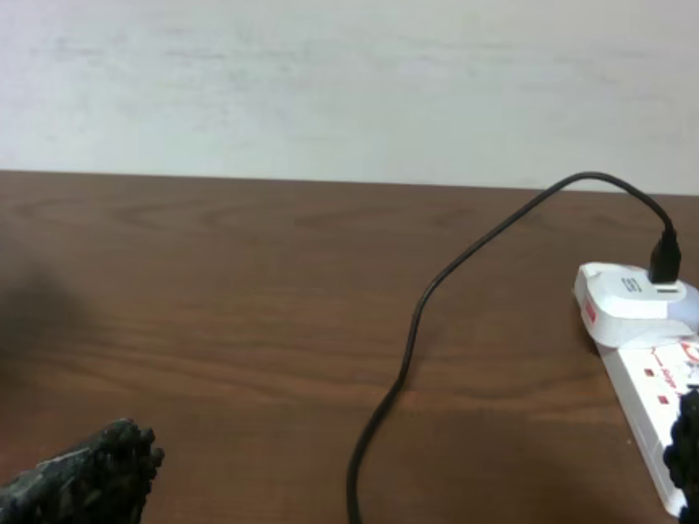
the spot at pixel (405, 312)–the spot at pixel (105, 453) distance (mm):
329
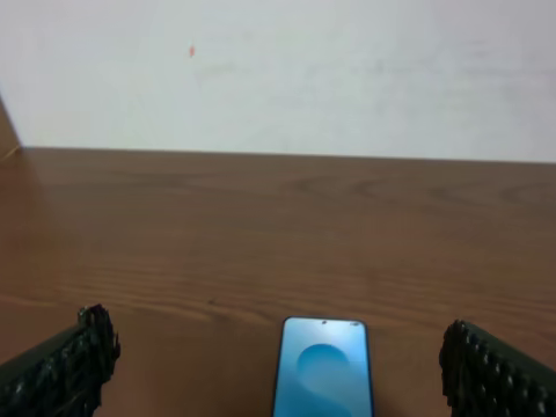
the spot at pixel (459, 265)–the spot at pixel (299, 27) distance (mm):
382
